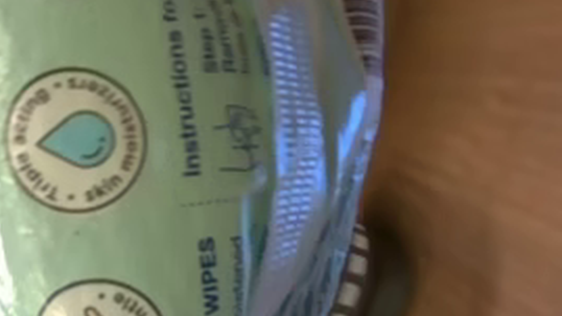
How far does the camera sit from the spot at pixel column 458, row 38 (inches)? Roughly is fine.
28 inches
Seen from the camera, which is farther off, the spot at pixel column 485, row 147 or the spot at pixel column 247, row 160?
the spot at pixel column 485, row 147
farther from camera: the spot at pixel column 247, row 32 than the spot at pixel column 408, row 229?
no
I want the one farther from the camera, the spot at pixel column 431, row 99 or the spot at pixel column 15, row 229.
the spot at pixel column 431, row 99
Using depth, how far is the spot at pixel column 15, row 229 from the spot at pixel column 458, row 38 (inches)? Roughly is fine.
27 inches
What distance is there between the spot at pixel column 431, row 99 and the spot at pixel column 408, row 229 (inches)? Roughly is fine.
5 inches
